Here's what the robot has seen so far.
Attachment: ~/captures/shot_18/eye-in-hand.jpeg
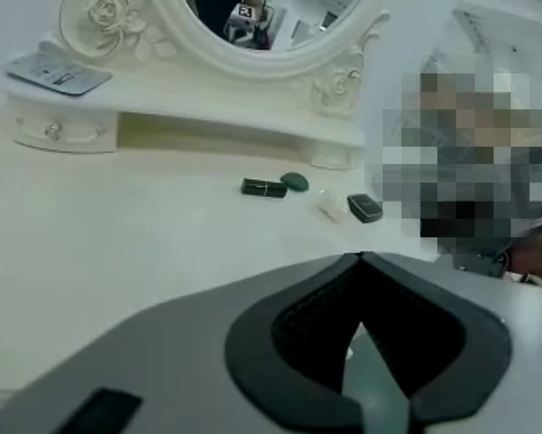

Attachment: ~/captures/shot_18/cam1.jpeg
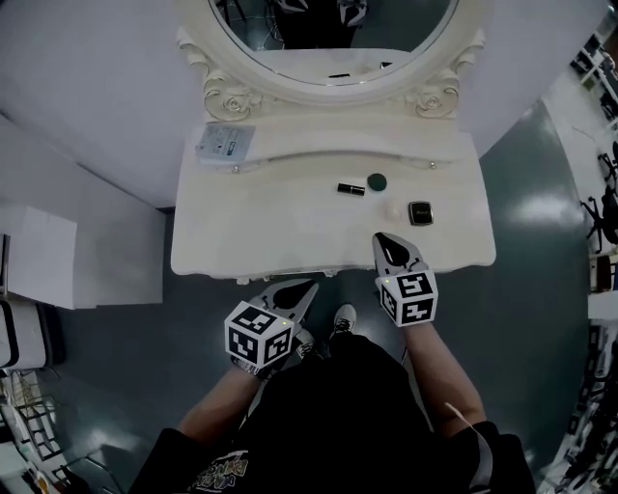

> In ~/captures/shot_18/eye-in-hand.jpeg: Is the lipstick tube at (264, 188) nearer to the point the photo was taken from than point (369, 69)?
Yes.
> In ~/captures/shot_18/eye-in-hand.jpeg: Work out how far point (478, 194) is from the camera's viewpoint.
Roughly 136 mm.
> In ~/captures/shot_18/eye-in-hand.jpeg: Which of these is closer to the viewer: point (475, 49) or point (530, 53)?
Point (530, 53).
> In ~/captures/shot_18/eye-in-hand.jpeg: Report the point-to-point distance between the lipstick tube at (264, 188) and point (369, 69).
Roughly 438 mm.
